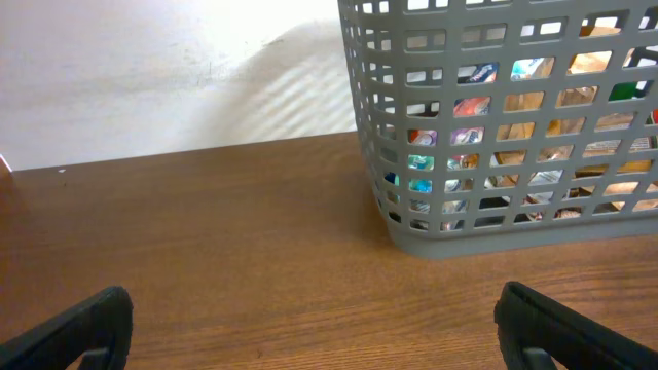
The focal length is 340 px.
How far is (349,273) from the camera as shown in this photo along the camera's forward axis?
0.329 meters

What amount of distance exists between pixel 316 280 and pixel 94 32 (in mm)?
515

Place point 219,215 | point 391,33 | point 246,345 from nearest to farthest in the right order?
point 391,33, point 246,345, point 219,215

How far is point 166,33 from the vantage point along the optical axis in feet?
1.705

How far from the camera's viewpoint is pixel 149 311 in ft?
1.019

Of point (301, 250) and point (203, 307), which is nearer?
point (203, 307)

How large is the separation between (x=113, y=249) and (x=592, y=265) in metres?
0.512

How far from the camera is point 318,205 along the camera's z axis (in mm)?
433

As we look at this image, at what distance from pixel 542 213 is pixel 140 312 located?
0.388 metres

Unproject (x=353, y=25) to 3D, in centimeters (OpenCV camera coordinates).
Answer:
(1.8, -12.4, 25.6)

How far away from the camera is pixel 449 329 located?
0.269 meters

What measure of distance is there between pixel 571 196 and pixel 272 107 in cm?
45.9

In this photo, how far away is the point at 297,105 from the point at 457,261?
38.9 centimetres

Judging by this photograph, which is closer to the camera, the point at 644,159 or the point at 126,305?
the point at 126,305

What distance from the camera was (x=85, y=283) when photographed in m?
0.350

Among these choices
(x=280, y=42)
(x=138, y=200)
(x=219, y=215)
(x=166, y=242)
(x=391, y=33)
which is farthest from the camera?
(x=280, y=42)

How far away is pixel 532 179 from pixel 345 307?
0.640 feet

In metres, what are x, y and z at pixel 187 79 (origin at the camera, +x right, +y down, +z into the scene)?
(-0.239, -0.178, 0.557)

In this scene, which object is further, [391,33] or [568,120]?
[568,120]

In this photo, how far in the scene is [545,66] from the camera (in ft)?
0.721

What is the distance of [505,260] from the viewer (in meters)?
0.326

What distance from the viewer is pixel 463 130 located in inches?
9.67

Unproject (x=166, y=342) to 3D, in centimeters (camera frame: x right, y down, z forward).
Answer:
(-13.9, 13.3, 28.1)
